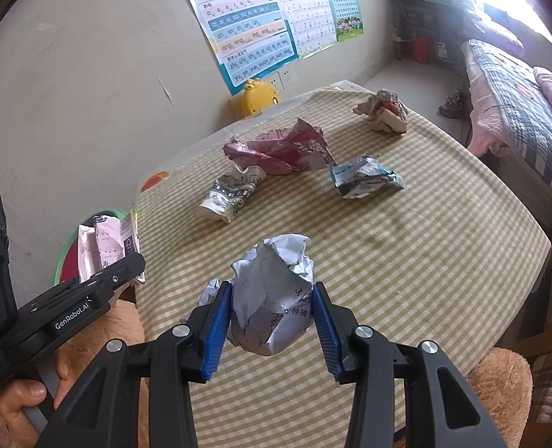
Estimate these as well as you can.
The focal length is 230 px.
Comparing how far the spot at pixel (304, 356) and the spot at pixel (345, 312) are from the camera, the farther is the spot at pixel (304, 356).
Of the spot at pixel (188, 122) and the spot at pixel (118, 314), the one farther from the camera is the spot at pixel (188, 122).
The spot at pixel (188, 122) and the spot at pixel (350, 130) sit about 490 mm from each other.
The camera is separated from the spot at pixel (104, 320) by 176 mm.
For the spot at pixel (350, 130) versus the spot at pixel (399, 128), closer to the camera is the spot at pixel (399, 128).
